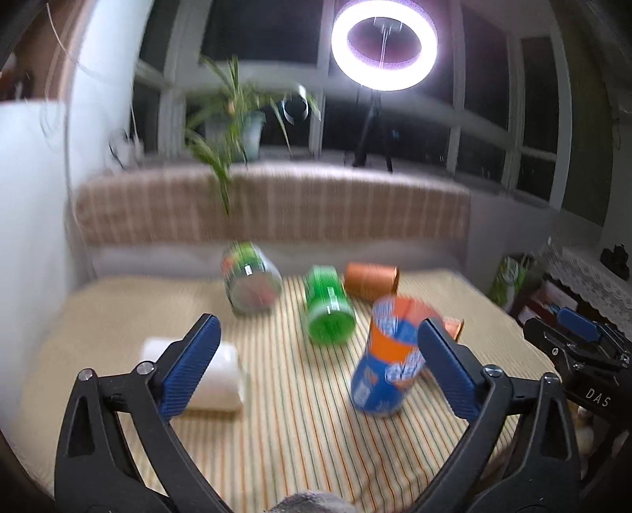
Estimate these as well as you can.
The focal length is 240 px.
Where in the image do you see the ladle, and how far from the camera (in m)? No ladle in view, so I can't say.
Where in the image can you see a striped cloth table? x=276, y=394
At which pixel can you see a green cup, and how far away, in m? x=329, y=311, 0.288 m
